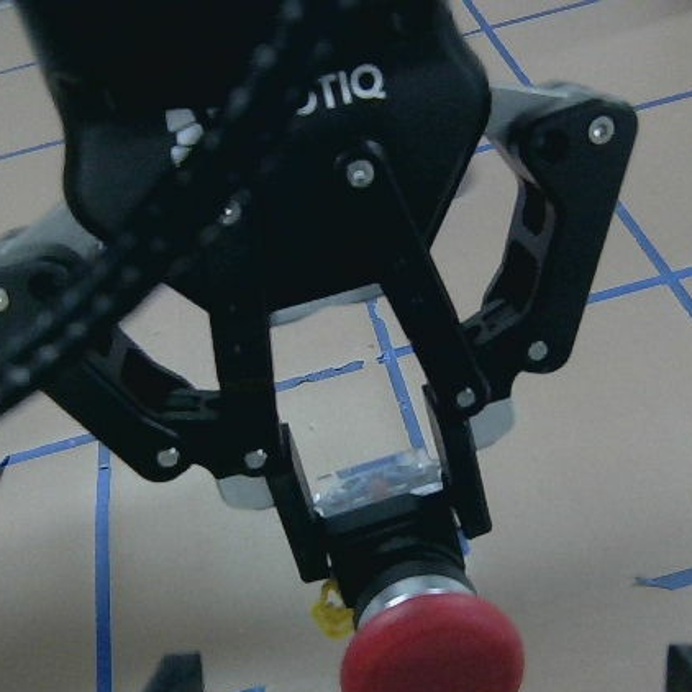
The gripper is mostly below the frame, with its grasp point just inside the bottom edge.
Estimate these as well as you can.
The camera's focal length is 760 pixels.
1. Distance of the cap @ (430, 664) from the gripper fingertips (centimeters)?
0.3
